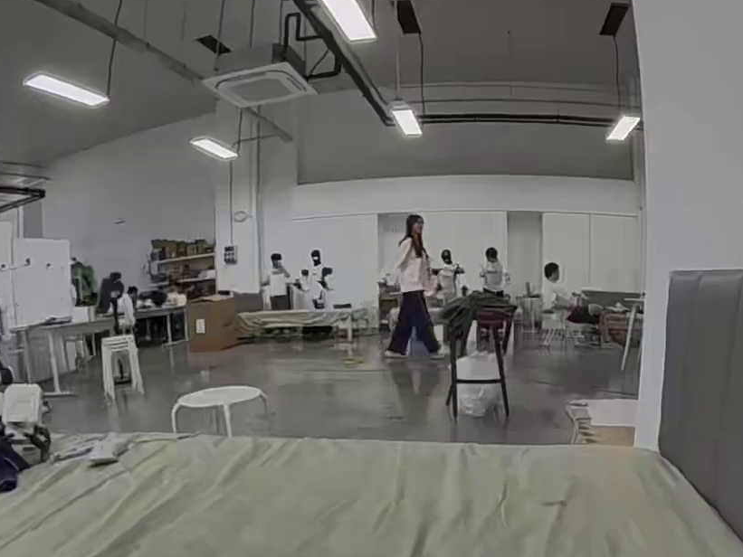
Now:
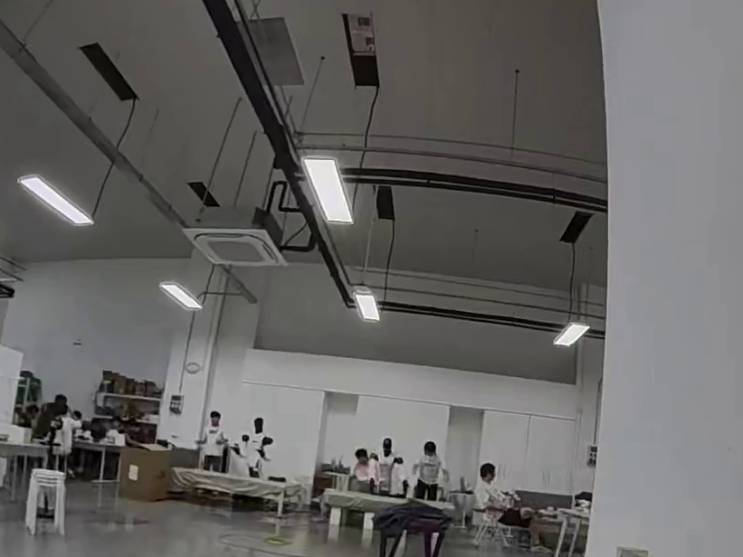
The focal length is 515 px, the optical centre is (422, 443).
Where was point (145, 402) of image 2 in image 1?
[199, 260]
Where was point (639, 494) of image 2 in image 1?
[684, 219]
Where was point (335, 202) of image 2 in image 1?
[354, 22]
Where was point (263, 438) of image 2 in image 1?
[323, 269]
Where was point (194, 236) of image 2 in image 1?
[215, 85]
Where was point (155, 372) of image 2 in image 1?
[203, 229]
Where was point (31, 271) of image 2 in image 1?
[57, 168]
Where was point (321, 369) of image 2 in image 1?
[370, 193]
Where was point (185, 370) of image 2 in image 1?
[233, 220]
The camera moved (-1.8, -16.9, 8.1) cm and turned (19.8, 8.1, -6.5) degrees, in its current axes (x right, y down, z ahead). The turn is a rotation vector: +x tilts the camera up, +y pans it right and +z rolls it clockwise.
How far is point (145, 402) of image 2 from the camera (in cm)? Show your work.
Match in image 1: (199, 260)
Lens distortion: too large to triangulate
Depth ≈ 808.4 cm
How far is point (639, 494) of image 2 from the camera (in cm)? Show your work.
Match in image 1: (684, 219)
Lens distortion: too large to triangulate
Depth ≈ 111.9 cm
